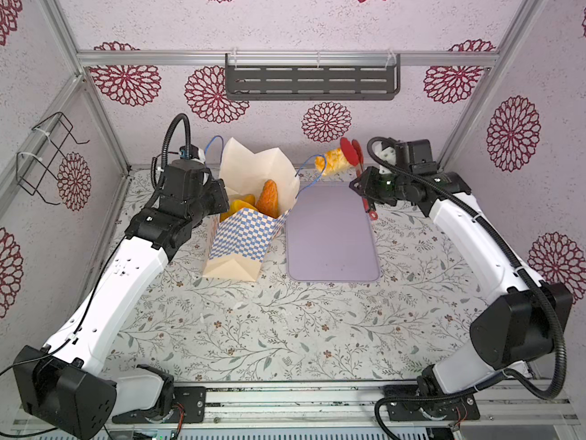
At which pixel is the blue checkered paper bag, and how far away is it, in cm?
(240, 242), 84.5 cm
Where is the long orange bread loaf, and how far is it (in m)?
(267, 204), 0.934 m
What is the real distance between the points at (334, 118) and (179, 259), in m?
0.681
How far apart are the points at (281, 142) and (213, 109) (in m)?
0.274
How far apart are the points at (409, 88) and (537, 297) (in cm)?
79.5
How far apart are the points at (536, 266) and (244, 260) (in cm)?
75.0
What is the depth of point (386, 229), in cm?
107.0
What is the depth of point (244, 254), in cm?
87.1
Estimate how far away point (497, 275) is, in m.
0.464
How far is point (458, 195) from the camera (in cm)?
55.9
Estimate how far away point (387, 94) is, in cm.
95.7
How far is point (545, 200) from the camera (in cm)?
82.8
